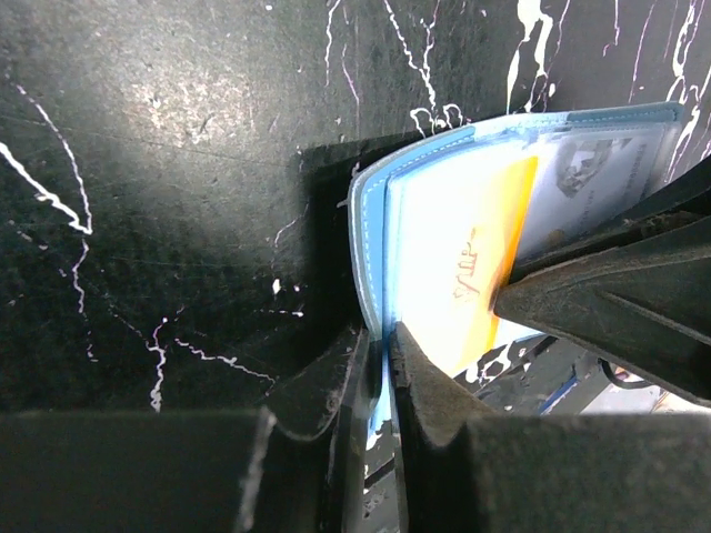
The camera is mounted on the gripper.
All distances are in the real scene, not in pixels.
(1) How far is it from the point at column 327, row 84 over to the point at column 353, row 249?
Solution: Roughly 1.5 in
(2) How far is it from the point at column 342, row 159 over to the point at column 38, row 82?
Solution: Roughly 2.5 in
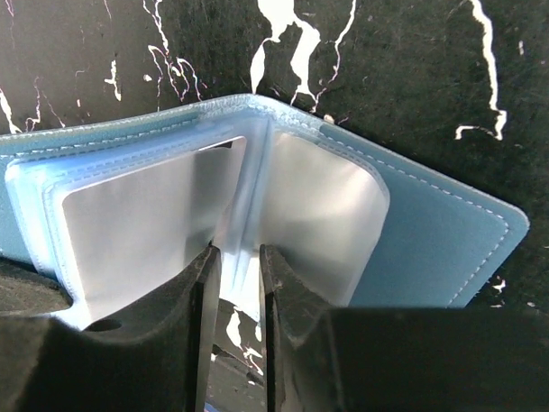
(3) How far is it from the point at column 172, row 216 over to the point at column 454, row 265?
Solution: Roughly 3.3 in
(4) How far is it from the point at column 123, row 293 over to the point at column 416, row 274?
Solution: Roughly 3.6 in
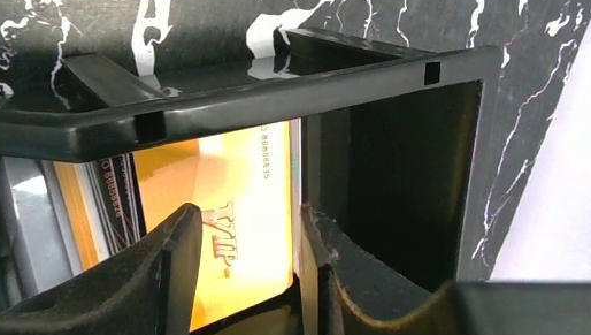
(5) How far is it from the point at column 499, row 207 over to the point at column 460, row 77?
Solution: Roughly 8.7 in
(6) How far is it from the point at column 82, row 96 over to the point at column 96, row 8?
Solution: Roughly 1.7 in
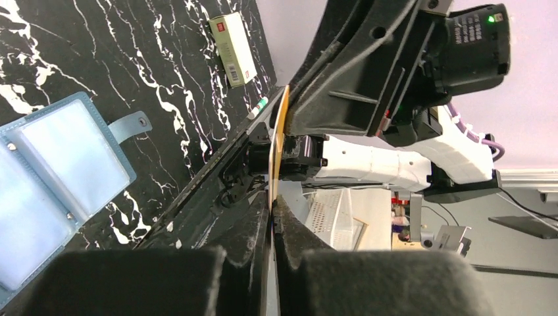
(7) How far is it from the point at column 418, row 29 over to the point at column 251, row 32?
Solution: Roughly 18.6 in
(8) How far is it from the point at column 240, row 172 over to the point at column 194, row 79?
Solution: Roughly 7.1 in
